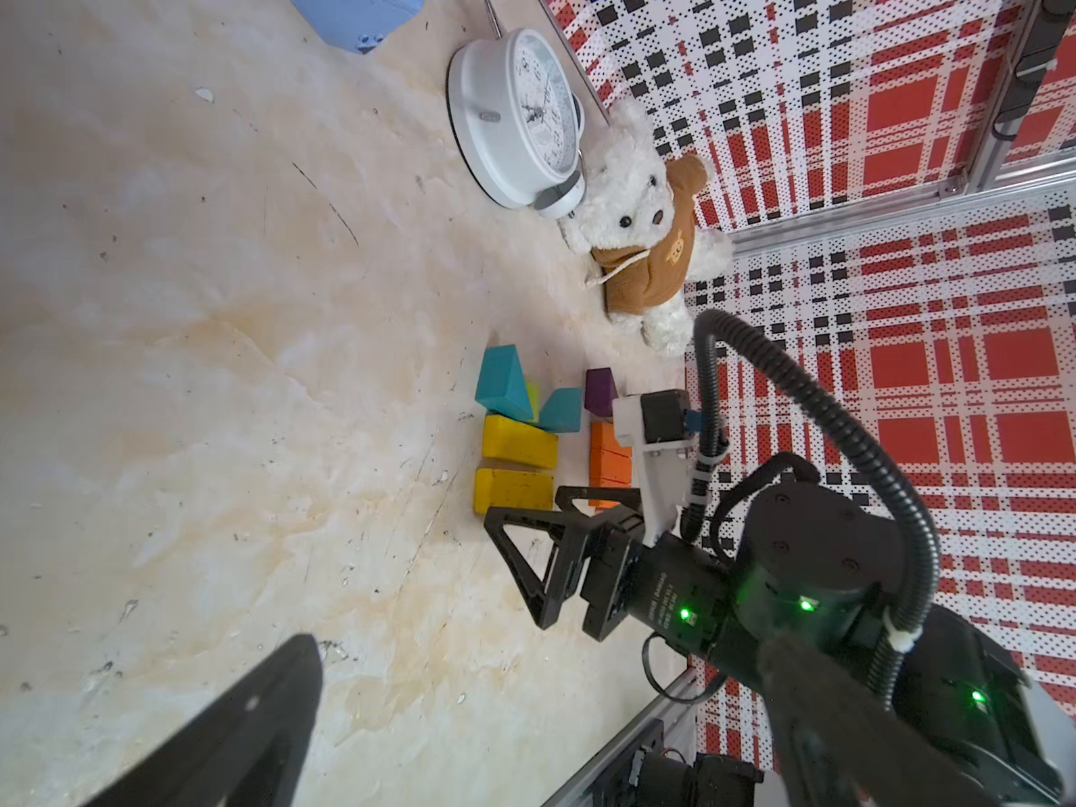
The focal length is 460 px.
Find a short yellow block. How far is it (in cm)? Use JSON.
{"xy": [522, 444], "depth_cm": 36.8}
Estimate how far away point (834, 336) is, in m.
0.791
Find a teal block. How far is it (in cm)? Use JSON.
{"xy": [500, 393], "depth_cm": 33.4}
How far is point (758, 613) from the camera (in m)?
0.214
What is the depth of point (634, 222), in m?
0.464
